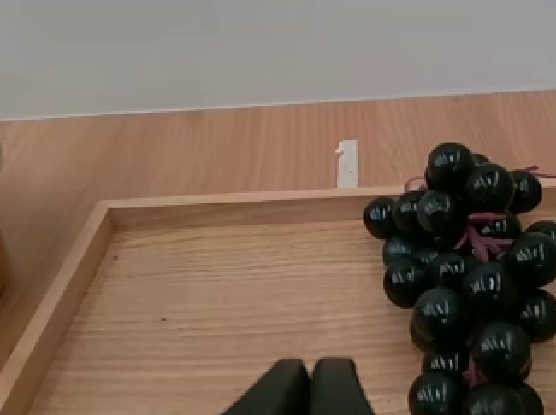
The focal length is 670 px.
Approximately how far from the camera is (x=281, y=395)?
99 millimetres

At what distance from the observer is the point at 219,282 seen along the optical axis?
0.326 meters

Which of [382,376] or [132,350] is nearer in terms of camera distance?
[382,376]

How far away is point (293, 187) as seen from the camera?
0.402 m

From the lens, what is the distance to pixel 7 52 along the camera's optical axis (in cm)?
49.3

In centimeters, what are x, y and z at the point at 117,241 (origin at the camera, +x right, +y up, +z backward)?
(-8.2, -1.8, -36.6)

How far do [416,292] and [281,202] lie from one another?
0.108m

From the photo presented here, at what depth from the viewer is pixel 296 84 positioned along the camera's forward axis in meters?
0.483

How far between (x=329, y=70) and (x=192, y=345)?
249 millimetres

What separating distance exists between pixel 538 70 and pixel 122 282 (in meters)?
0.316

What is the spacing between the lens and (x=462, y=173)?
0.273 meters

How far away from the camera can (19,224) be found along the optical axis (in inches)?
16.10

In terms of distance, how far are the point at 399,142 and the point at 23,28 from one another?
267 millimetres

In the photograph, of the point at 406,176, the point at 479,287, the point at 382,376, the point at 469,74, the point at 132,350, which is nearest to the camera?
the point at 479,287

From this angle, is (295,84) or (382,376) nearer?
(382,376)

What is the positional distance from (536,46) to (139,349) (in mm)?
331

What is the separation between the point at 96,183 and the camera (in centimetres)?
43.6

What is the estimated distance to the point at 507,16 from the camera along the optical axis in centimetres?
43.4

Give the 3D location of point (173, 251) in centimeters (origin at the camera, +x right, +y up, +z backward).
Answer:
(-5.1, -2.3, -35.1)

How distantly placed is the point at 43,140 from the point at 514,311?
0.365 m

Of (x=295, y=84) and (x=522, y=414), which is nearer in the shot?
(x=522, y=414)

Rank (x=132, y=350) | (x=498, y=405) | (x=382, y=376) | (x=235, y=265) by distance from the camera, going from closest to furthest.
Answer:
(x=498, y=405)
(x=382, y=376)
(x=132, y=350)
(x=235, y=265)

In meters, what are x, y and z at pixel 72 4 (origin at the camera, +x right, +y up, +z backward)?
(-0.134, 0.135, -0.467)
